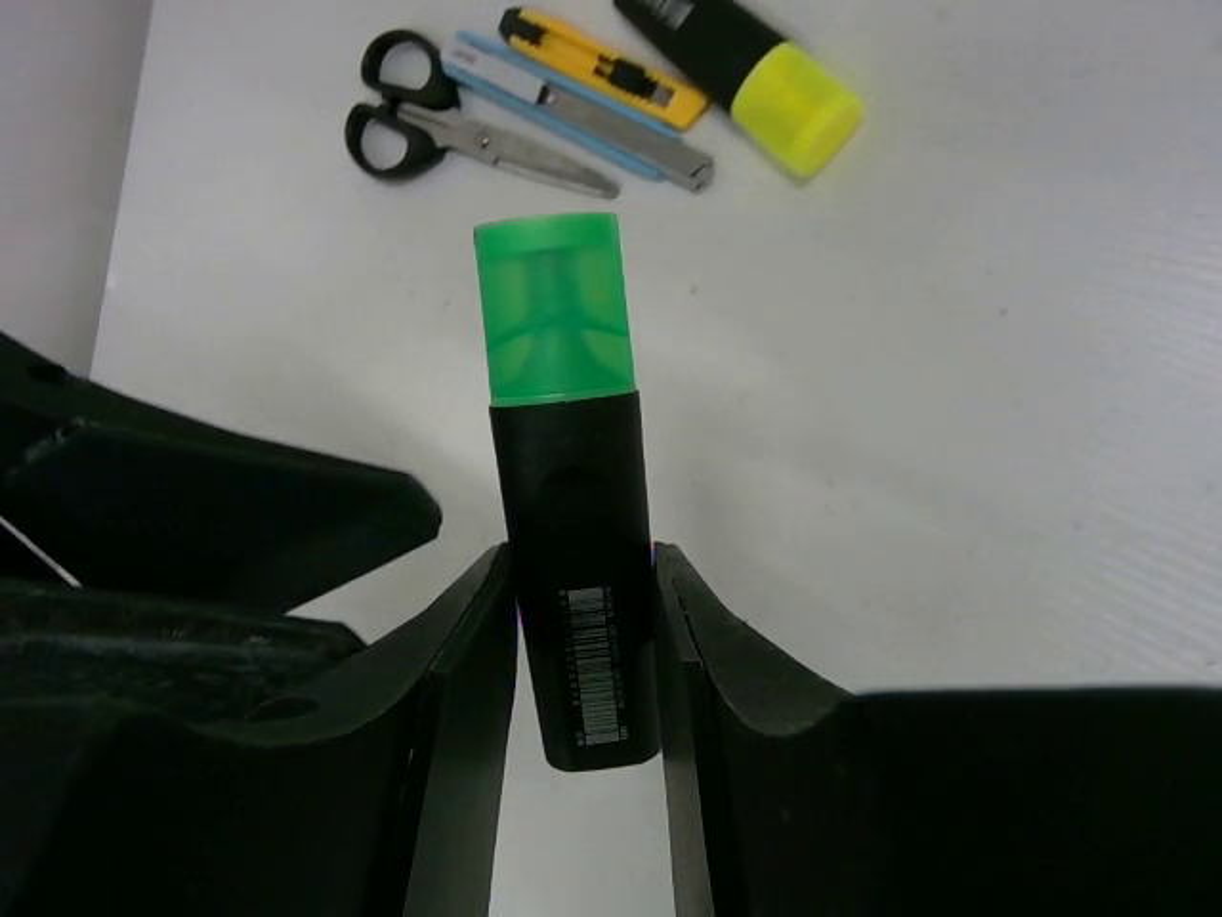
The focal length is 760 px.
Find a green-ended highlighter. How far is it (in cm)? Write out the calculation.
Pixel: (566, 405)
Edge pixels: (545, 218), (600, 768)
Size in the image = √((600 - 545)² + (768 - 218)²) = 553 px
Actual size ≈ 10.3 cm
Depth = focal length · actual size / size in the image = 760 · 10.3 / 553 = 14.2 cm
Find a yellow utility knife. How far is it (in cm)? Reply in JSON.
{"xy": [541, 37], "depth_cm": 28.4}
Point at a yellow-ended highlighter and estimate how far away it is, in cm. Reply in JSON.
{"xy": [795, 109], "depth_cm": 21.8}
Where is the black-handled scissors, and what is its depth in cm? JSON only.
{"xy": [422, 113], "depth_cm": 32.4}
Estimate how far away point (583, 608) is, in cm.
13.8
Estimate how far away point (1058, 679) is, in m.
0.195
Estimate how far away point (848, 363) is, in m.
0.226
